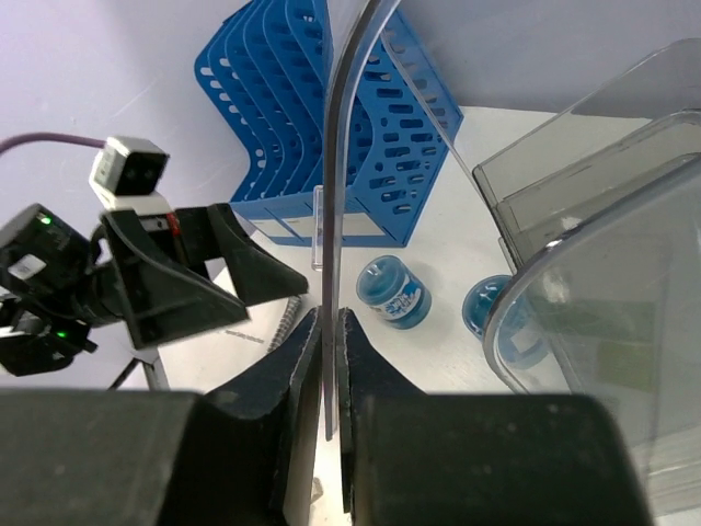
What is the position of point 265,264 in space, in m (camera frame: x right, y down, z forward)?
(-0.074, -0.004, 0.373)

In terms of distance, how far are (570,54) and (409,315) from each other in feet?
1.185

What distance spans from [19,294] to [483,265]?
45.2 cm

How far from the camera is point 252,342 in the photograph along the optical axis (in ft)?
2.293

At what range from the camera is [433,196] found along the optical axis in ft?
2.056

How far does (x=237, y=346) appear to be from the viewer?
718 mm

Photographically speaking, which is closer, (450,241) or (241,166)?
(450,241)

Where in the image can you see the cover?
(341, 110)

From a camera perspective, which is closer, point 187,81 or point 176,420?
point 176,420

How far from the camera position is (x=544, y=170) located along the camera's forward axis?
36.7 centimetres

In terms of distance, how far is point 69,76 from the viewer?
2.254 ft

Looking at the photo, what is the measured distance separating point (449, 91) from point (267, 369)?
0.673 m

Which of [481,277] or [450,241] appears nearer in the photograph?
[481,277]

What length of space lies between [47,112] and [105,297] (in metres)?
0.541

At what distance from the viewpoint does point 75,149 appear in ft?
2.378

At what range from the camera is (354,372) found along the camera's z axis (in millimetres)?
89

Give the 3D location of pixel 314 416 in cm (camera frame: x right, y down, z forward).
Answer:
(-0.9, 3.7, 10.9)

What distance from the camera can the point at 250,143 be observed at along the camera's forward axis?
2.522 feet
